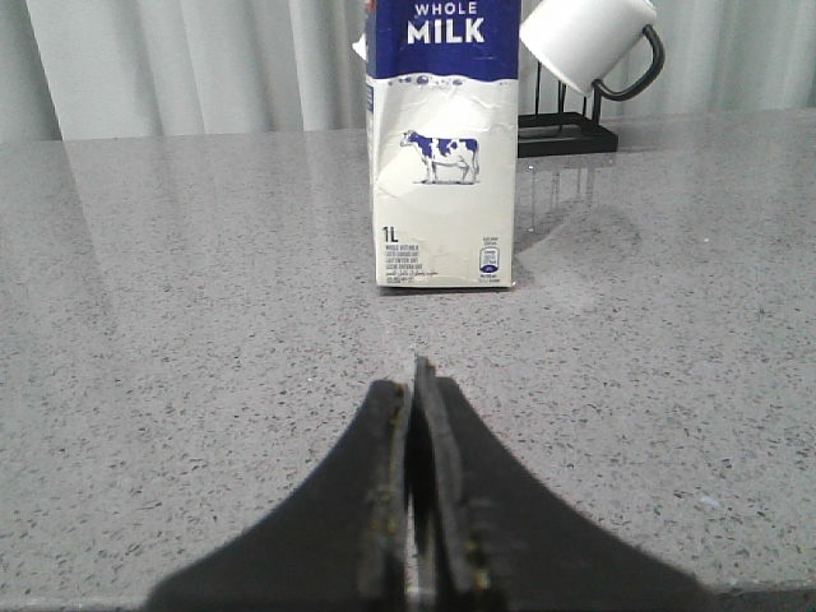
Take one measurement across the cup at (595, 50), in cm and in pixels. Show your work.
True span ≈ 10.9 cm
Edge pixels: (531, 50), (663, 50)
Apparent span = 663 - 531 = 132 px
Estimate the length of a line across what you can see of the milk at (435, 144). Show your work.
True span ≈ 7.2 cm
Edge pixels: (369, 144), (515, 144)
Apparent span = 515 - 369 = 146 px
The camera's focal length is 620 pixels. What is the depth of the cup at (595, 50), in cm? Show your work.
Distance from the camera = focal length · true span / apparent span = 620 · 10.9 / 132 = 51.2 cm
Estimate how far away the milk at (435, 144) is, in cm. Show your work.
Distance from the camera = focal length · true span / apparent span = 620 · 7.2 / 146 = 30.6 cm
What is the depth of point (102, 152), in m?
0.690
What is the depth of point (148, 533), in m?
0.200
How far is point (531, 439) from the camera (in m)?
0.231
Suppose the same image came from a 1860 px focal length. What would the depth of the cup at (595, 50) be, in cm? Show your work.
Distance from the camera = focal length · true span / apparent span = 1860 · 10.9 / 132 = 153.6 cm
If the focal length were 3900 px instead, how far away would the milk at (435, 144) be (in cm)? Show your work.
Distance from the camera = focal length · true span / apparent span = 3900 · 7.2 / 146 = 192.3 cm
